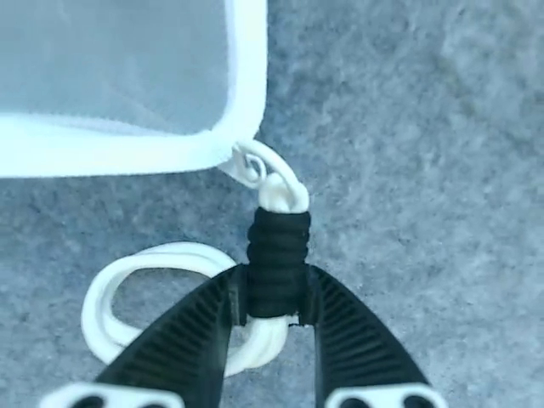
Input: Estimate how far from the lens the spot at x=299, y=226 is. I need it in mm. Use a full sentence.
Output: Relative to the camera, the spot at x=299, y=226 sits at a depth of 116 millimetres.
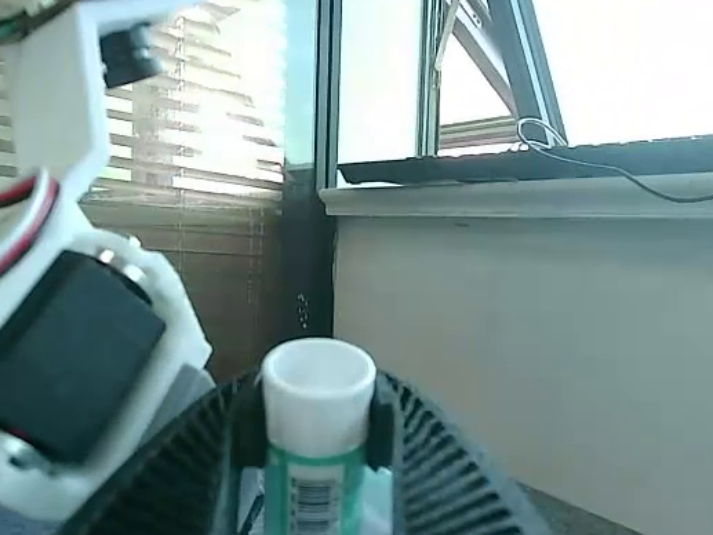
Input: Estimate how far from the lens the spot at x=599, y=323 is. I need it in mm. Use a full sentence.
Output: Relative to the camera, the spot at x=599, y=323 sits at a depth of 494 millimetres.
